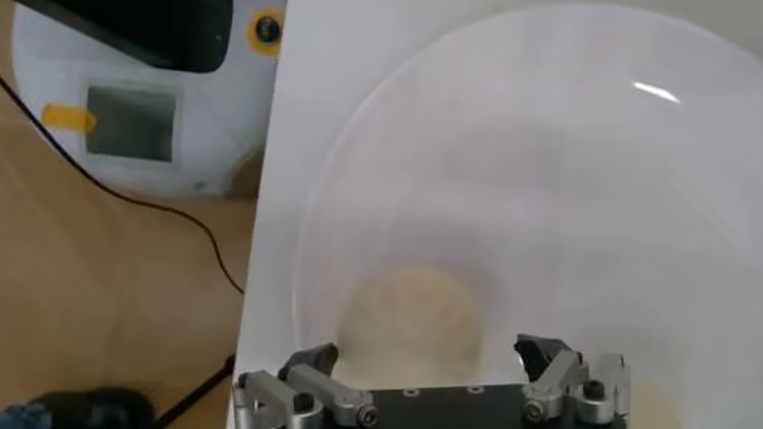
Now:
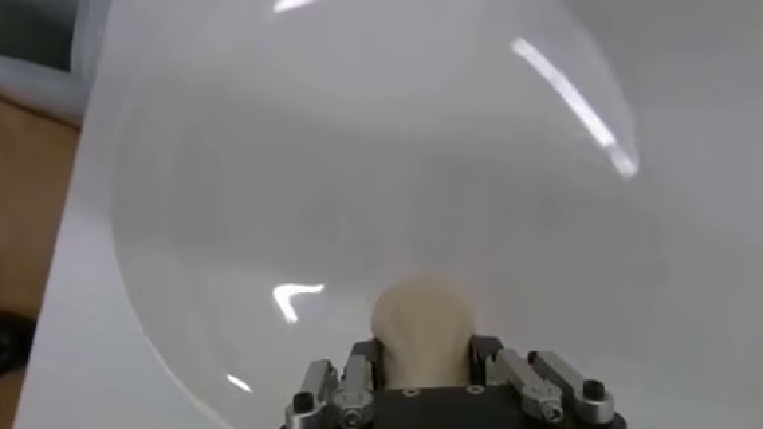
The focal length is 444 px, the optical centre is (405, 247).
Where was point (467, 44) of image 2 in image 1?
[632, 113]
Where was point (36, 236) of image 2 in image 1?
[141, 313]
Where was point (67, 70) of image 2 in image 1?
[166, 160]
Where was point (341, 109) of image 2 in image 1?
[506, 197]
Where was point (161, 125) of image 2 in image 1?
[333, 239]
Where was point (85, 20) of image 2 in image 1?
[179, 113]
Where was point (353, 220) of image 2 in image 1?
[529, 312]
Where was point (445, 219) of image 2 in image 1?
[628, 299]
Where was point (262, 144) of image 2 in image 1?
[429, 243]
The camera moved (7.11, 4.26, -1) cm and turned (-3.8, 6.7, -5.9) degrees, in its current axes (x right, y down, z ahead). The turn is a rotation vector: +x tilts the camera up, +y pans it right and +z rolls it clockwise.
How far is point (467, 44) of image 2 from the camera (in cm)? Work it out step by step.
Match in image 1: (632, 113)
Lens distortion: small
With the camera's turn undone = (632, 113) rotated by (3.8, -6.7, 5.9) degrees = (587, 109)
Shift in x = 587 - 467 = 120 px
Pixels from centre = 587 - 405 = 182 px
Depth = (focal length · move right - pixels from centre · move ahead) / shift = (444 · 7.11 - 182 · (-1)) / 120 = (3156.84 - (-182)) / 120 = 3338.84 / 120 = 27.8 cm
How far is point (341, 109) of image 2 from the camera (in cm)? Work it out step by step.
Match in image 1: (506, 197)
Lens distortion: small
With the camera's turn undone = (506, 197) rotated by (3.8, -6.7, 5.9) degrees = (459, 176)
Shift in x = 459 - 341 = 118 px
Pixels from centre = 459 - 405 = 54 px
Depth = (focal length · move right - pixels from centre · move ahead) / shift = (444 · 7.11 - 54 · (-1)) / 118 = (3156.84 - (-54)) / 118 = 3210.84 / 118 = 27.2 cm
